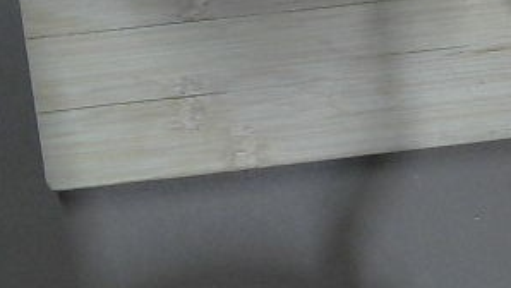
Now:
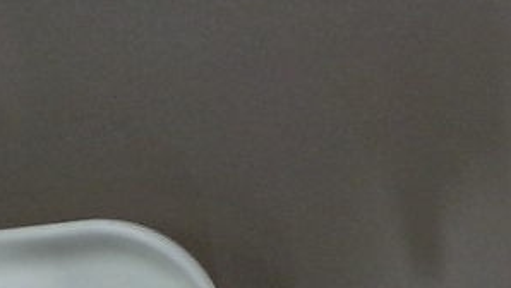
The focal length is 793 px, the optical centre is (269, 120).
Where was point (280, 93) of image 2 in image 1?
out of view
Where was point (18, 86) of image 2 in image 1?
out of view
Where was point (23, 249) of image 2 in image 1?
out of view
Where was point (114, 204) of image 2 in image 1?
out of view
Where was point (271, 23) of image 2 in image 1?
out of view
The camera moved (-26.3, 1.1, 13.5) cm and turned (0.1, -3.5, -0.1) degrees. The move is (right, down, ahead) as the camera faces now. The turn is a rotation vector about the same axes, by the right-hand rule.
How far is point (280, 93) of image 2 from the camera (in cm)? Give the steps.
Match in image 1: out of view, so can't triangulate
Estimated depth ≈ 21.8 cm
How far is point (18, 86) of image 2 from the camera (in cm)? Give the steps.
Match in image 1: out of view, so can't triangulate
Estimated depth ≈ 21.9 cm
